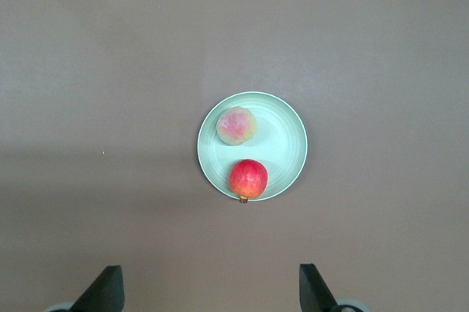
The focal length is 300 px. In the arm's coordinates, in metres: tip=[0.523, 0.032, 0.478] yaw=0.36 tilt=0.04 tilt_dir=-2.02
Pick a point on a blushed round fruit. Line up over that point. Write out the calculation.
Blushed round fruit: pixel (237, 124)
Where the gripper would land: (230, 157)
Error right in the image ≈ 0.015 m
Error up in the image ≈ 0.069 m
Image right, in the arm's axes = (cos(yaw), sin(yaw)) = (cos(0.36), sin(0.36)) = (0.936, 0.352)
Image up, in the arm's axes = (-sin(yaw), cos(yaw)) = (-0.352, 0.936)
Move = error right × image right + error up × image up = 0.015 × (0.936, 0.352) + 0.069 × (-0.352, 0.936) = (-0.010, 0.070) m
Target = tip + move = (0.523, 0.032) + (-0.010, 0.070) = (0.513, 0.102) m
Length of the move = √((-0.010)² + 0.070²) = 0.071 m
Lined up already (within 0.02 m)? 0.071 ≥ 0.02, so no
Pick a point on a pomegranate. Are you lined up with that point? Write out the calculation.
Pomegranate: pixel (249, 173)
Where the gripper would land: (230, 157)
Error right in the image ≈ 0.037 m
Error up in the image ≈ -0.024 m
Image right, in the arm's axes = (cos(yaw), sin(yaw)) = (cos(0.36), sin(0.36)) = (0.936, 0.352)
Image up, in the arm's axes = (-sin(yaw), cos(yaw)) = (-0.352, 0.936)
Move = error right × image right + error up × image up = 0.037 × (0.936, 0.352) + (-0.024) × (-0.352, 0.936) = (0.043, -0.009) m
Target = tip + move = (0.523, 0.032) + (0.043, -0.009) = (0.566, 0.023) m
Length of the move = √(0.043² + (-0.009)²) = 0.044 m
Lined up (within 0.02 m)? 0.044 ≥ 0.02, so no
